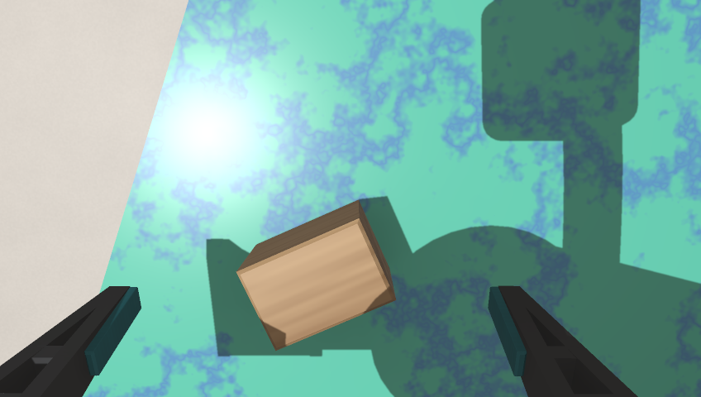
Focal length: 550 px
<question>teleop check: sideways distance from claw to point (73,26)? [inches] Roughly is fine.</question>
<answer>Left 3 inches.</answer>
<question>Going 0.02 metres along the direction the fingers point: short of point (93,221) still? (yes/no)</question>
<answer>Yes.</answer>
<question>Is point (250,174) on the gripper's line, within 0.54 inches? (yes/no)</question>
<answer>No.</answer>
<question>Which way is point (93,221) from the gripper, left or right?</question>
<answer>Left.</answer>
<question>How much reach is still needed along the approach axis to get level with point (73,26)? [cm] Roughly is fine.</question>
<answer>6 centimetres.</answer>
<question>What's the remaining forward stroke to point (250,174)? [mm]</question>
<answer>44 millimetres.</answer>
